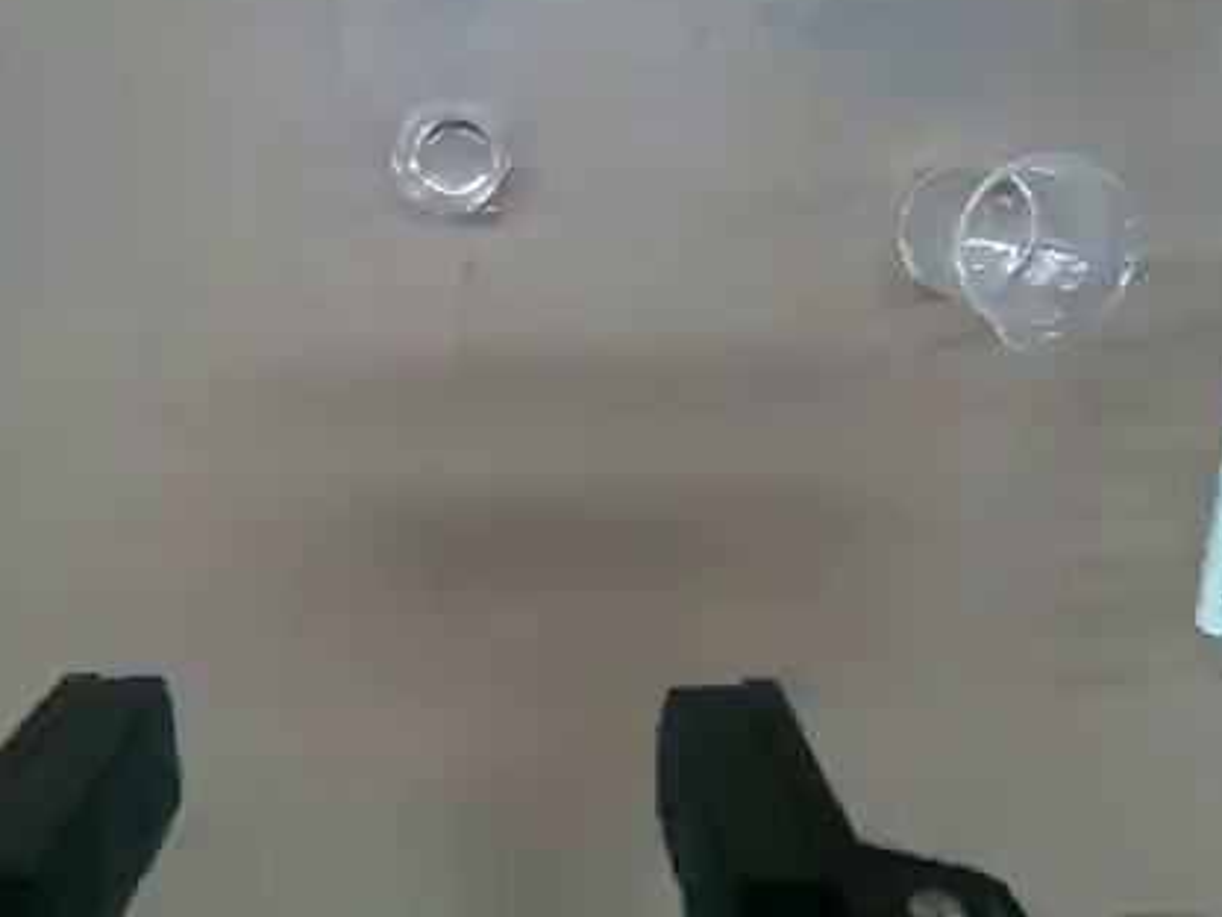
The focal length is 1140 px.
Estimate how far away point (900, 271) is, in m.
0.575
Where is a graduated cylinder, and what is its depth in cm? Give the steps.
Position in the image: (1023, 248)
Endpoints: (906, 269), (1127, 238)
Size in pixels = √((1127 - 906)² + (269 - 238)²) = 223 px
True size ≈ 11.2 cm
Depth = focal length · true size / size in pixels = 1140 · 11.2 / 223 = 57.3 cm
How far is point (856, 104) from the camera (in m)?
0.561
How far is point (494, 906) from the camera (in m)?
0.647
